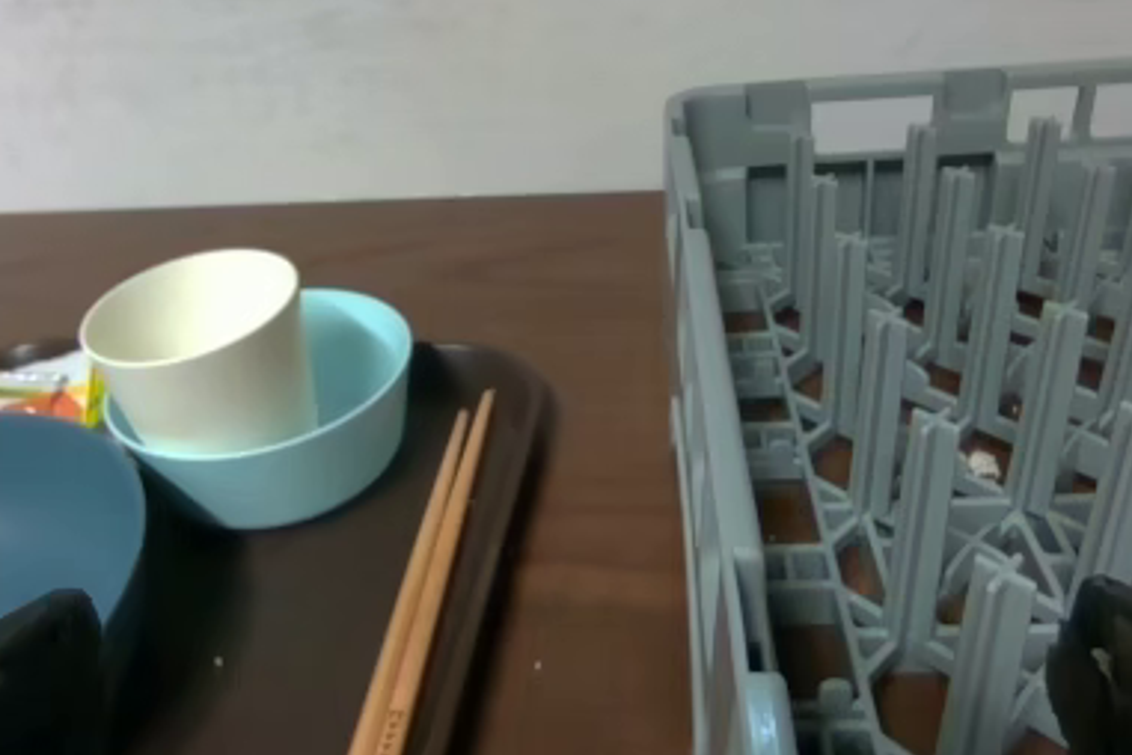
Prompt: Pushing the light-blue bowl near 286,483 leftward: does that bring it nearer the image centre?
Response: no

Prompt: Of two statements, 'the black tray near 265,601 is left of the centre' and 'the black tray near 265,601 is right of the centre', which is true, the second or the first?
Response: the first

